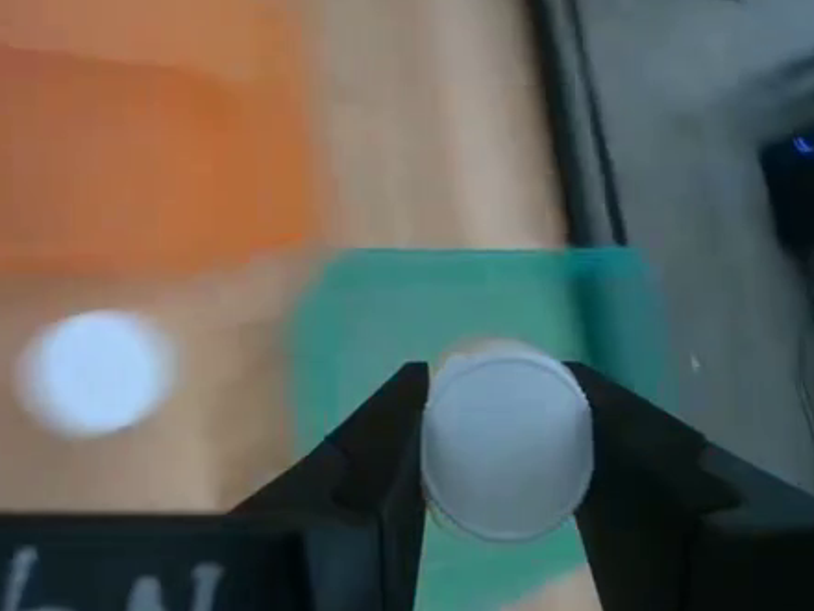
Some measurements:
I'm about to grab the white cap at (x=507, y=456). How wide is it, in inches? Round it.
1 in.
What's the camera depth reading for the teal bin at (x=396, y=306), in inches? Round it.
15 in.
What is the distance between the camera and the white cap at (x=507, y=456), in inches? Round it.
3 in.
